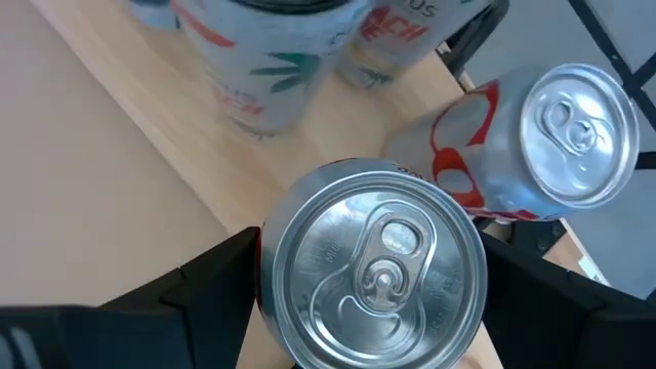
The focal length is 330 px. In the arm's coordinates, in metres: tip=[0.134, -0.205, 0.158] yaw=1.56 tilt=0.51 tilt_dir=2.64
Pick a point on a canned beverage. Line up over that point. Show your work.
Canned beverage: pixel (374, 272)
Where the gripper would land: (364, 243)
Offset right in the image ≈ -0.006 m, after correcting for the viewing angle (in raw pixels, the point is right of the landing spot)
Offset up in the image ≈ -0.005 m
Image right, in the arm's axes = (cos(yaw), sin(yaw)) = (cos(1.56), sin(1.56)) = (0.011, 1.000)
Image up, in the arm's axes = (-sin(yaw), cos(yaw)) = (-1.000, 0.011)
Move = offset right · image right + offset up · image up = -0.006 · (0.011, 1.000) + (-0.005) · (-1.000, 0.011) = (0.005, -0.006) m
New position = tip + move = (0.134, -0.205) + (0.005, -0.006) = (0.139, -0.211) m
Length of the move = √(0.005² + (-0.006)²) = 0.008 m
Lined up before moving (within 0.02 m)? 0.008 < 0.02, so yes
